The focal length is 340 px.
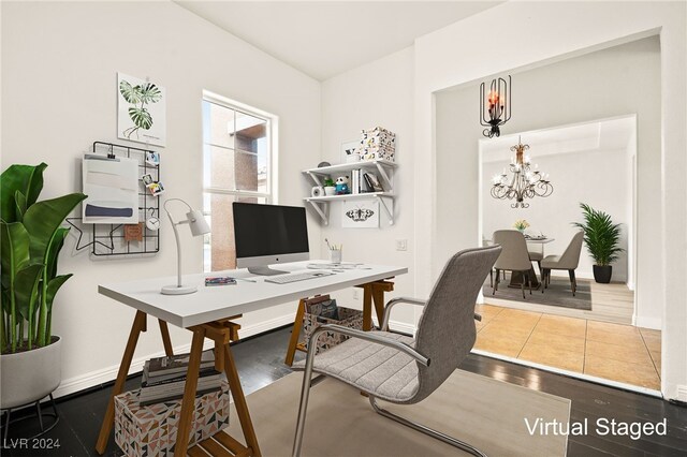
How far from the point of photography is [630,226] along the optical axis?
6.18 meters

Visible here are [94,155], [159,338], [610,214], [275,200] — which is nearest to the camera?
[94,155]

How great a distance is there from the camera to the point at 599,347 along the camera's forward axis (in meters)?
2.93

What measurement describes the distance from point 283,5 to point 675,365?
3.51 metres

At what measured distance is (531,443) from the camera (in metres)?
1.63

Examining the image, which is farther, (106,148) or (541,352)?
(541,352)

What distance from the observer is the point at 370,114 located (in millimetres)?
3508

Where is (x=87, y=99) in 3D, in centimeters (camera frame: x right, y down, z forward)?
(-159, -81, 213)

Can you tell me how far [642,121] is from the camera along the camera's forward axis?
12.3 ft

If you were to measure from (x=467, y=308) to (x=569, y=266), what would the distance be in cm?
473

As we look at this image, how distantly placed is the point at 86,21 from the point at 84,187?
3.42 ft

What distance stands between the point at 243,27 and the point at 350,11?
93 centimetres

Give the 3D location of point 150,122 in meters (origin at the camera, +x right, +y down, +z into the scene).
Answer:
(-1.36, -0.75, 2.42)

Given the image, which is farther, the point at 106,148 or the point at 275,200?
the point at 275,200

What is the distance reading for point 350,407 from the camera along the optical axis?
194 cm

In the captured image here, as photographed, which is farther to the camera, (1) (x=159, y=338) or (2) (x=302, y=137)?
(2) (x=302, y=137)

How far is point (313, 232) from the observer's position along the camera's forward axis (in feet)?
12.5

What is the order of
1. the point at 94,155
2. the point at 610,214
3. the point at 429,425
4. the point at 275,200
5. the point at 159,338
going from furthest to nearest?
1. the point at 610,214
2. the point at 275,200
3. the point at 159,338
4. the point at 94,155
5. the point at 429,425

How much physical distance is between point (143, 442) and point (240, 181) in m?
2.29

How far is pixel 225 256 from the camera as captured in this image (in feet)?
10.2

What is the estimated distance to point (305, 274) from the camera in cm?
191

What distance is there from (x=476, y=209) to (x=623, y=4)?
9.01 ft

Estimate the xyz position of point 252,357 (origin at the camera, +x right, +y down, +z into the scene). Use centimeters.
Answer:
(-70, 100, 263)
